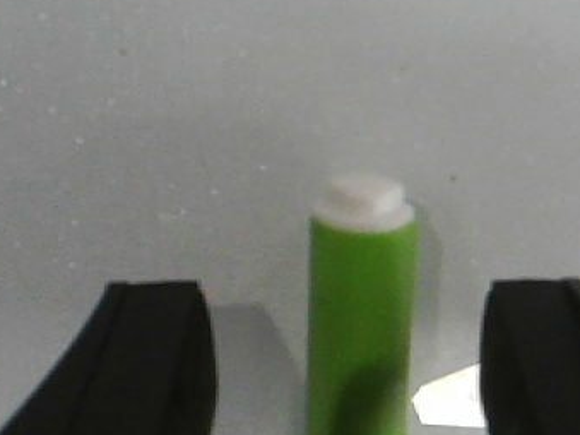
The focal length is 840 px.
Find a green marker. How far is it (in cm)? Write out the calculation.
Pixel: (363, 220)
Edge pixels: (309, 361), (408, 363)
Apparent size = √((408 − 309)² + (363 − 361)²) = 99 px
True size ≈ 1.5 cm
Depth = focal length × true size / apparent size = 840 × 1.5 / 99 = 12.7 cm
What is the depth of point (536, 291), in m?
0.11
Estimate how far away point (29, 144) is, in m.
0.13
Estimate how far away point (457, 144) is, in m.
0.13
